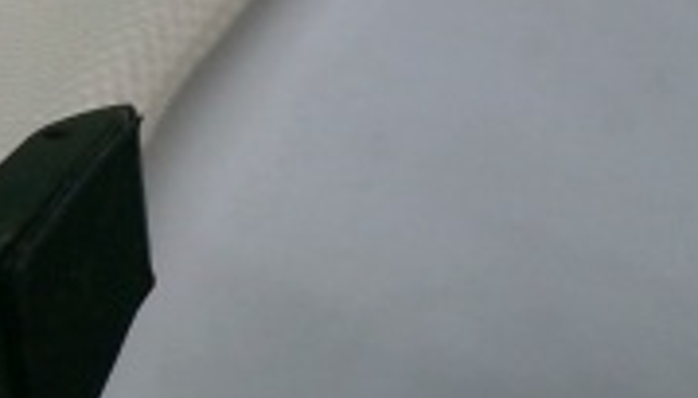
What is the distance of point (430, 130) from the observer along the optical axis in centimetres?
20.4

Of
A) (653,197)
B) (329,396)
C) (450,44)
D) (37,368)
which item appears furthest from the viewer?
(450,44)

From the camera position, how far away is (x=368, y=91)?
212 millimetres

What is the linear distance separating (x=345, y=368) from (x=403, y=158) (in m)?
0.054

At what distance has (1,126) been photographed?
0.206m

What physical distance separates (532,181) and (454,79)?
36 mm

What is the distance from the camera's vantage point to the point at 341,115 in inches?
8.20

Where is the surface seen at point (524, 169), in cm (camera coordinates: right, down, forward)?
(4.1, -0.7, 19.6)

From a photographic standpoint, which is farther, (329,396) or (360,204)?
(360,204)

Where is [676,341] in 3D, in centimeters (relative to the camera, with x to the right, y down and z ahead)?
(6.5, 2.8, 16.9)

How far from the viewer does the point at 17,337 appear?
0.072 m

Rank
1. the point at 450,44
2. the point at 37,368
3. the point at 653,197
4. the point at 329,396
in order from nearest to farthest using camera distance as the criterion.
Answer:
the point at 37,368
the point at 329,396
the point at 653,197
the point at 450,44

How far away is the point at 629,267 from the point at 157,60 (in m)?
0.126

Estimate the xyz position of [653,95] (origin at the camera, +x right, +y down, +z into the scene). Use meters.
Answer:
(0.076, -0.026, 0.208)

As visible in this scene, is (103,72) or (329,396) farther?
(103,72)

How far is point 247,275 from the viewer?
0.182 m

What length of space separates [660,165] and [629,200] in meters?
0.014

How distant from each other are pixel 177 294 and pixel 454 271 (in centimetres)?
5.8

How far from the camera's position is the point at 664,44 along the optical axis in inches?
8.61

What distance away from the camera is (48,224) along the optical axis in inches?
3.05

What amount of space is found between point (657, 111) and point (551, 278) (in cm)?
5.7

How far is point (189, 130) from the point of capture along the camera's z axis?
0.207m
